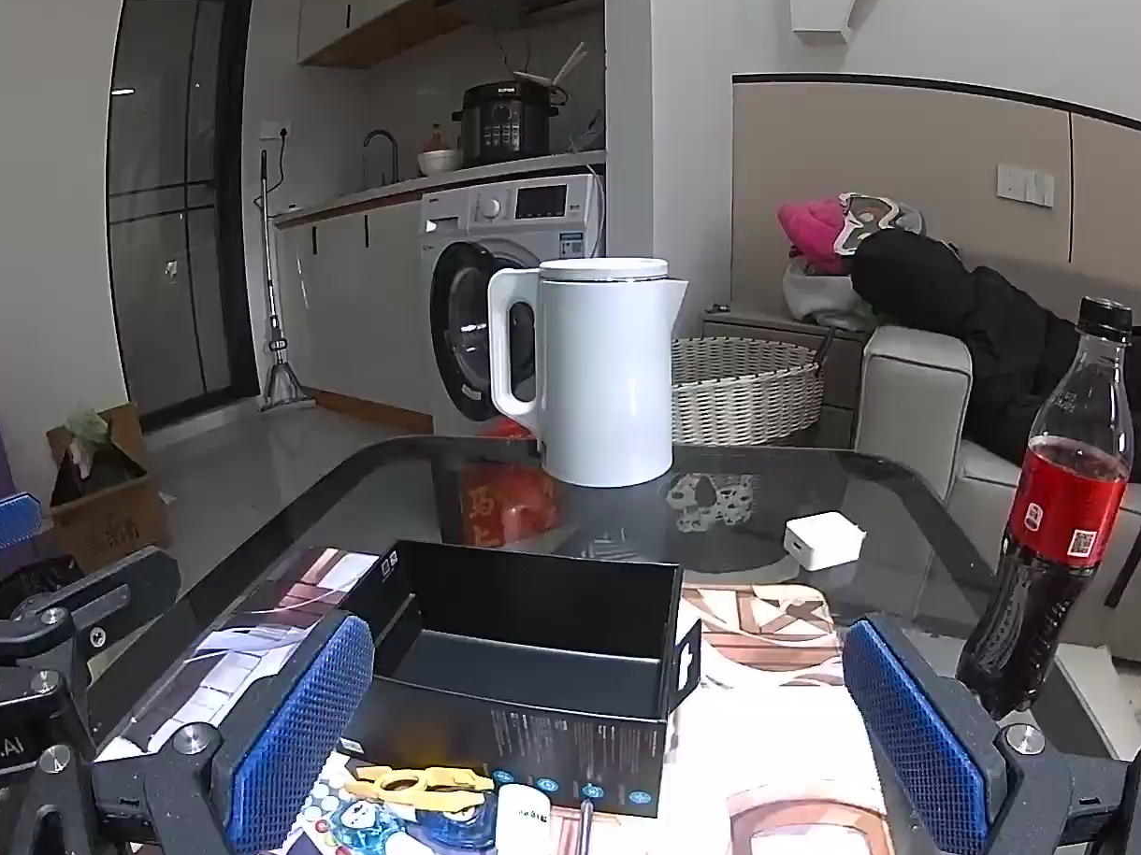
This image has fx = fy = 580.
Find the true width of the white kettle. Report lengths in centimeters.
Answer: 19.5 cm
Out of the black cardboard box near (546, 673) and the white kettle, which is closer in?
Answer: the black cardboard box
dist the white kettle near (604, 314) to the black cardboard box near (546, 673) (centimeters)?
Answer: 33.1 cm
